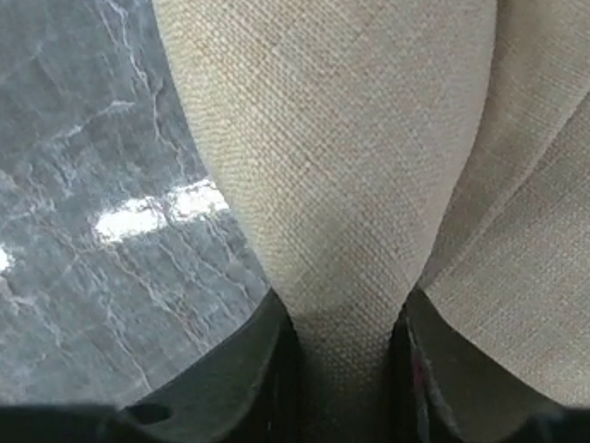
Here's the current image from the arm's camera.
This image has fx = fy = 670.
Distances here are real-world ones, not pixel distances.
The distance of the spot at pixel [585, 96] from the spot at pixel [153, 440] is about 12 cm.
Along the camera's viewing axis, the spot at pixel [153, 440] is 4 cm out.
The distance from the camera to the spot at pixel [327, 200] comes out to 10 cm.
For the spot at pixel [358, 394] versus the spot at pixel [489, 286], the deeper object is the spot at pixel [489, 286].
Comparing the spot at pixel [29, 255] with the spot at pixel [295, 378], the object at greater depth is the spot at pixel [29, 255].
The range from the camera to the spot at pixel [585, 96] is 13 cm.
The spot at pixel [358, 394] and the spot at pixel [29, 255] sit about 9 cm from each other.
